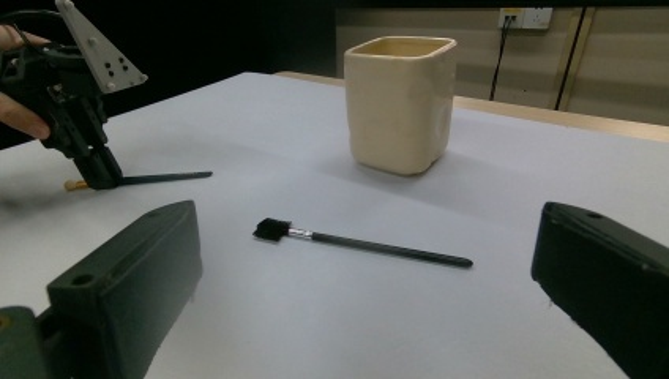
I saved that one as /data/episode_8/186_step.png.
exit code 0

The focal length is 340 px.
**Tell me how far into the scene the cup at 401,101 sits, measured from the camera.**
0.280 meters

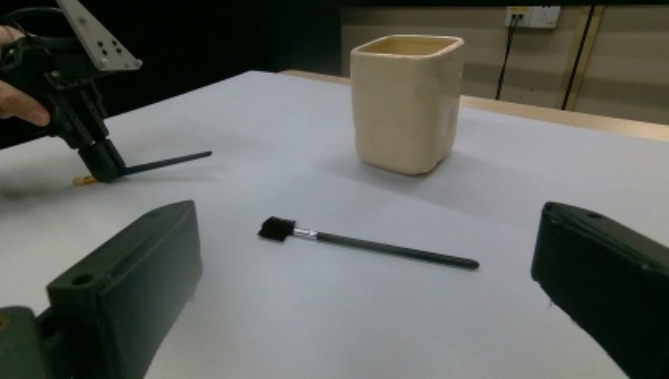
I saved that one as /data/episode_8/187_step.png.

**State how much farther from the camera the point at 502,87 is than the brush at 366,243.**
1.147 meters

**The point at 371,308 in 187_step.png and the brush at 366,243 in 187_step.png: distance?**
0.054 meters

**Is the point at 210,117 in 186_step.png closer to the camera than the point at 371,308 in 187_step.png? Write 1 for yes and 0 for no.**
0

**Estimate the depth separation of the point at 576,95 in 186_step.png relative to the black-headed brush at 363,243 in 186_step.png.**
1.020 meters

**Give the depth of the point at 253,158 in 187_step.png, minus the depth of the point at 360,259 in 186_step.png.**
0.143 meters

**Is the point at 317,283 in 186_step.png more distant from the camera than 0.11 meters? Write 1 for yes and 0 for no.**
1

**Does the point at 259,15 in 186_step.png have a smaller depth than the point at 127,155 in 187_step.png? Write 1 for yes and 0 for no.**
0

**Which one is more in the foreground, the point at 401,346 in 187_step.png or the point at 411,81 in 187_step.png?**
The point at 401,346 in 187_step.png

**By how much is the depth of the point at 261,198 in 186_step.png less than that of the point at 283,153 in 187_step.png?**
0.070 meters

